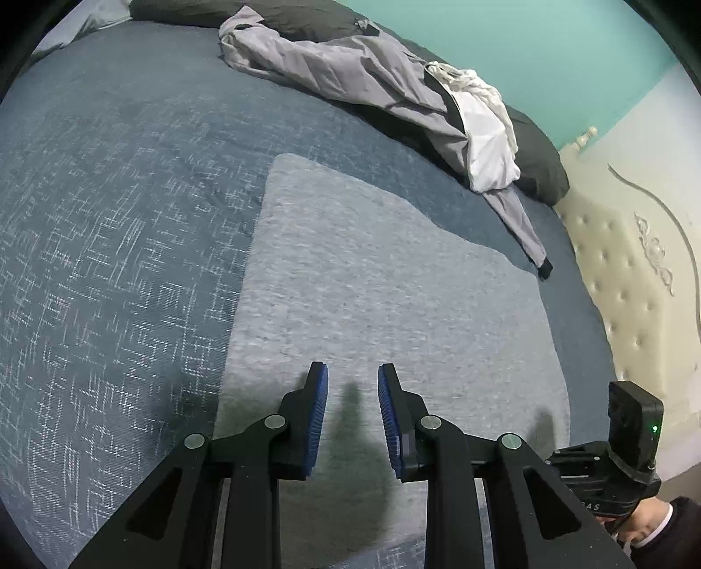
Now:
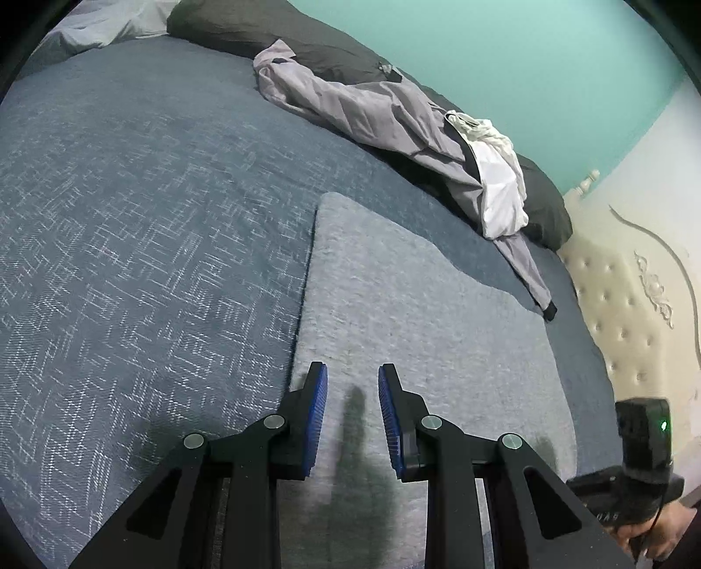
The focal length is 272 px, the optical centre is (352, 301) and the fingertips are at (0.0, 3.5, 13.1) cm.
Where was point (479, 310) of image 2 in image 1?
[462, 271]
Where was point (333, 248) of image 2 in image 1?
[277, 215]
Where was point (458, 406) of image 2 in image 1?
[431, 382]
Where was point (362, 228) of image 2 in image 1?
[316, 189]
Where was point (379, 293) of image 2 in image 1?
[332, 259]
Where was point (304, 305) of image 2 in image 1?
[243, 281]
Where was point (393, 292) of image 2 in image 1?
[350, 257]
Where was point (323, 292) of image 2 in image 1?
[261, 266]
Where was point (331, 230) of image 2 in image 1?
[278, 195]
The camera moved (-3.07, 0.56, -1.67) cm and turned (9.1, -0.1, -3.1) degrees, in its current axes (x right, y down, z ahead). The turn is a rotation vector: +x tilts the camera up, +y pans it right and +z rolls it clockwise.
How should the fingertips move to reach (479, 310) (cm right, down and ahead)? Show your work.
Match in image 1: (462, 271)
Lens distortion: too large to triangulate
Depth ~ 27.0 cm
Right of the camera ~ 13.7 cm
Down from the camera ~ 1.0 cm
Offset = (right, down, depth) - fingertips = (13.7, 1.0, 27.0) - (0.0, 3.5, 13.1) = (13.7, -2.5, 13.9) cm
Between the fingers? no
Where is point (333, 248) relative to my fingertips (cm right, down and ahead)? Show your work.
Match in image 1: (277, 215)
Lens distortion: too large to triangulate
Depth ~ 18.6 cm
Right of the camera = (x - centre x) * depth / focal length = (333 - 352) * 18.6 / 272 = -1.3 cm
Down from the camera = (y - centre y) * depth / focal length = (248 - 301) * 18.6 / 272 = -3.6 cm
Offset = (right, down, depth) - fingertips = (-1.3, -3.6, 18.6) - (0.0, 3.5, 13.1) = (-1.3, -7.1, 5.5) cm
Between the fingers? no
